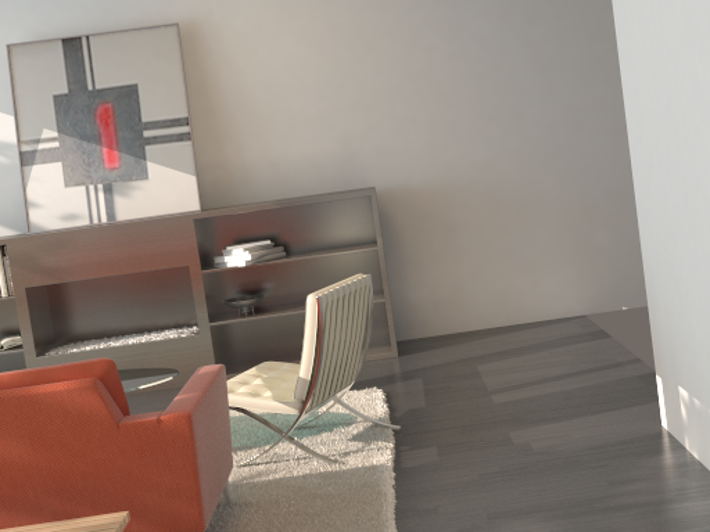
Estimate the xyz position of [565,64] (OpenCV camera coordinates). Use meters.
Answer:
(1.54, -1.48, 8.92)

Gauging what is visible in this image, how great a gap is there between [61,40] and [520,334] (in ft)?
12.6

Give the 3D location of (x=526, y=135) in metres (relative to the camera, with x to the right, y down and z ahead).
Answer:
(1.26, -0.96, 8.97)

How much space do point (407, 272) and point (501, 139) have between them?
1.20 meters

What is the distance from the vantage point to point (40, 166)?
8.75m

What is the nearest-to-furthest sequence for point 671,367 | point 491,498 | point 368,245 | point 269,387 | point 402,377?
point 491,498 → point 671,367 → point 269,387 → point 402,377 → point 368,245

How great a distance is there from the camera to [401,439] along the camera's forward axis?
611 cm

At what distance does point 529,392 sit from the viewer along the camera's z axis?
6736mm

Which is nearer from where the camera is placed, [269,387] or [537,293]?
[269,387]

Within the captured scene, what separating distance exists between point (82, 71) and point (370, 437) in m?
4.01

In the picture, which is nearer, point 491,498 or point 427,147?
point 491,498

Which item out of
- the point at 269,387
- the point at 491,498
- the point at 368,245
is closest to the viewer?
the point at 491,498

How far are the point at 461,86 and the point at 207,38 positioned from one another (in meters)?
1.86

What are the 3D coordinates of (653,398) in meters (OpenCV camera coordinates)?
(1.52, 0.68, 6.18)

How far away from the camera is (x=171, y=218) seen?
838cm

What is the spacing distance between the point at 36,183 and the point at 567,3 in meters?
3.99

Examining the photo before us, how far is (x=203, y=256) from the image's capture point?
8593 millimetres

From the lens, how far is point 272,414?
6924 mm

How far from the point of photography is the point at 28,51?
882 cm

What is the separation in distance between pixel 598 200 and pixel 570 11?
1399mm

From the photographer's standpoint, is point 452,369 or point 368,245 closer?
point 452,369

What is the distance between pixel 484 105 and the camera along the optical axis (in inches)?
353

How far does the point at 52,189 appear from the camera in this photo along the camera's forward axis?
8735 millimetres
